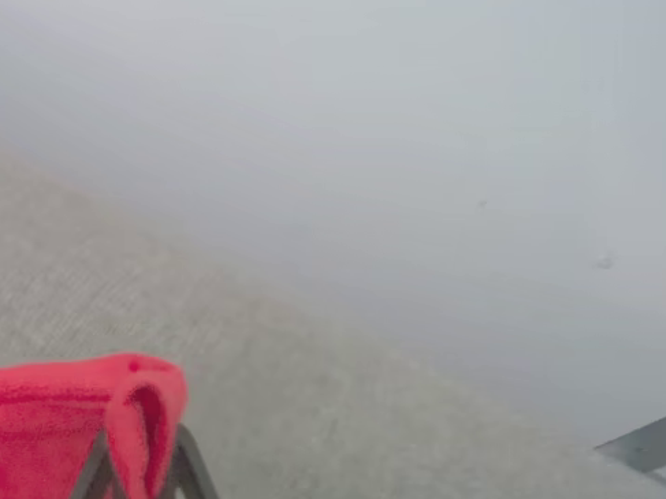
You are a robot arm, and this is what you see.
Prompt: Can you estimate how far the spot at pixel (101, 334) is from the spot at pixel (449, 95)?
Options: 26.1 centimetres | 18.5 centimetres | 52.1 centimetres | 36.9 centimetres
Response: 18.5 centimetres

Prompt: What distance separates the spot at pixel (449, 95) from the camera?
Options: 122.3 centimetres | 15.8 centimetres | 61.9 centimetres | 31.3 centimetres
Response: 31.3 centimetres

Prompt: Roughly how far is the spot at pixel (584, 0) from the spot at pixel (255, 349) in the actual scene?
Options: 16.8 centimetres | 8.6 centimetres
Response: 16.8 centimetres

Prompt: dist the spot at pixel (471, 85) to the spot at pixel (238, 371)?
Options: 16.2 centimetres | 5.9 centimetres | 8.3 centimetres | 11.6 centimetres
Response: 16.2 centimetres

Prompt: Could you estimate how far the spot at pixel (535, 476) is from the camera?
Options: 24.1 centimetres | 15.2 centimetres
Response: 24.1 centimetres

